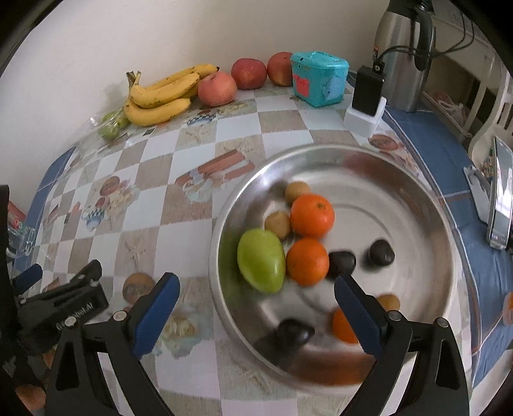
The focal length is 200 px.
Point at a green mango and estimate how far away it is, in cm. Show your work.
Location: (260, 256)
Endpoints: (261, 229), (261, 291)
Size in the image = 291 - 229 = 62 px
Real size ≈ 4.9 cm
Distance = focal length · real size / size in the image = 200 · 4.9 / 62 = 15.8 cm
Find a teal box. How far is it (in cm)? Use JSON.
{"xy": [319, 74], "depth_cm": 22.3}
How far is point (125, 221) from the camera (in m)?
0.224
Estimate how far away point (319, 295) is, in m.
0.156
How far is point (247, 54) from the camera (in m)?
0.330
